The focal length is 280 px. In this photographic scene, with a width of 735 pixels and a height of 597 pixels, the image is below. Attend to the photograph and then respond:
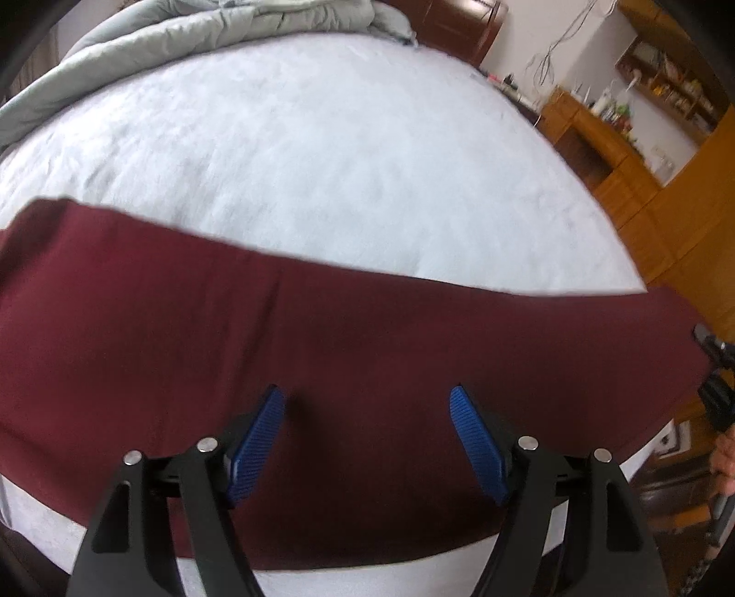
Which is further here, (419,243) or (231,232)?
(419,243)

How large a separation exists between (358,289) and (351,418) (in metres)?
0.08

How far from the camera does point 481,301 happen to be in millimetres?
194

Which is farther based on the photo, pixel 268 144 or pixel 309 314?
pixel 268 144

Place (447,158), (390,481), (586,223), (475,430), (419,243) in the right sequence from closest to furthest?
(475,430) → (390,481) → (419,243) → (447,158) → (586,223)

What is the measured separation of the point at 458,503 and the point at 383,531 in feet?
0.15

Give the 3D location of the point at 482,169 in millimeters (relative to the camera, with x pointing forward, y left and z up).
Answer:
(344, -167, 208)

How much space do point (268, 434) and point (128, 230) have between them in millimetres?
192

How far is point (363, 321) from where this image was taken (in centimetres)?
16.6

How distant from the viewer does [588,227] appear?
1.348 ft

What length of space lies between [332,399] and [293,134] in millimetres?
287

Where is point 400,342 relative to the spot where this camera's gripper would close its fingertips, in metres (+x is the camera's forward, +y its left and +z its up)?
(0.033, -0.020, 0.018)

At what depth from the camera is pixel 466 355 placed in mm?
167

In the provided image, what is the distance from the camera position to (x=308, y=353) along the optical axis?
14.9cm

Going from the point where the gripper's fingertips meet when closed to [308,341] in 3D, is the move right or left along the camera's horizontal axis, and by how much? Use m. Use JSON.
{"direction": "left", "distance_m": 0.031}

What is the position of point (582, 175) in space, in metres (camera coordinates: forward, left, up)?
(1.581, -1.756, 1.127)

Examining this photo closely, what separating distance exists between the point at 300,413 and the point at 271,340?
4.2cm

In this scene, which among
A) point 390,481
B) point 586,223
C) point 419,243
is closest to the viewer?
point 390,481

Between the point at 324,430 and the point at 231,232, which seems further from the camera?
the point at 231,232

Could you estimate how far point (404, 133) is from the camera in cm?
33.8

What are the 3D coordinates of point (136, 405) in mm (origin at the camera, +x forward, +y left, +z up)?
(110, 124, -49)

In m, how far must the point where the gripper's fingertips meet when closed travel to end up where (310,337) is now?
0.04

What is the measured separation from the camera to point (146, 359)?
12.2cm

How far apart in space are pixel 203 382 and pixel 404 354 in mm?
112

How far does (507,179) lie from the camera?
356 millimetres

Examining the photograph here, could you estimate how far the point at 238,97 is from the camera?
0.965ft

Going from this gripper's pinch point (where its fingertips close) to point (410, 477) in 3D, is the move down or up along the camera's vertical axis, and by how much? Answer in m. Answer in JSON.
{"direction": "down", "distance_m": 0.050}
